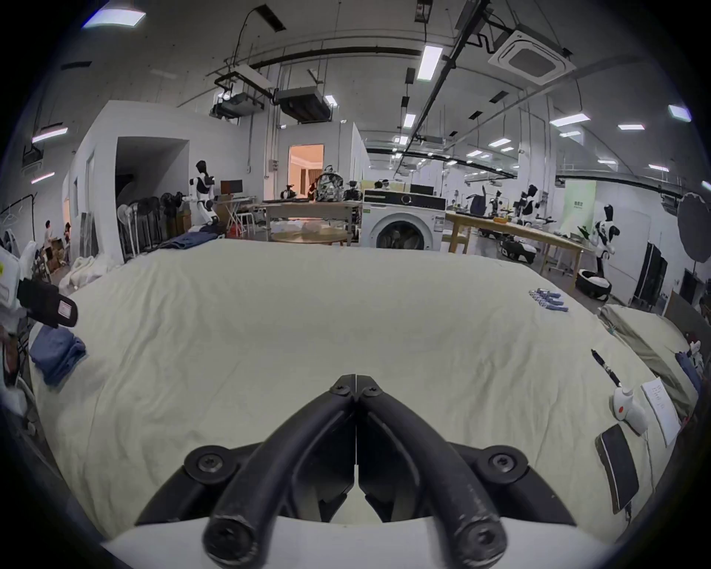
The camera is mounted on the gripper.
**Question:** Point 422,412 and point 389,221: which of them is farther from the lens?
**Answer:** Point 389,221

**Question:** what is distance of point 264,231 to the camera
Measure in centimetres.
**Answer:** 445 centimeters

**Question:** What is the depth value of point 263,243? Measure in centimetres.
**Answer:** 100 centimeters

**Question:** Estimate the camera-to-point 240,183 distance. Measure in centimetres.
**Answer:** 487 centimeters

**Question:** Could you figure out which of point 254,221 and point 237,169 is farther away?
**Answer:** Point 237,169

